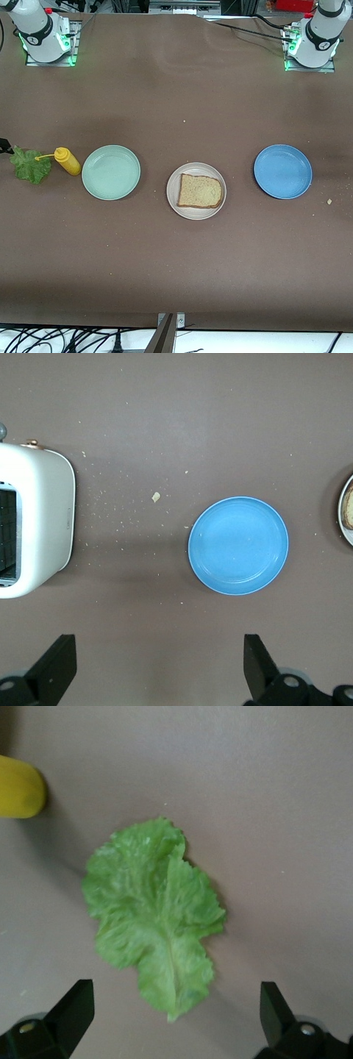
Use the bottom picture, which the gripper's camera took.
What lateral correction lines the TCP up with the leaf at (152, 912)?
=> Left 24 mm
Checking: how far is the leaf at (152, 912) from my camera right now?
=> 224 mm
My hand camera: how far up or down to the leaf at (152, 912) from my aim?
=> Up 30 mm
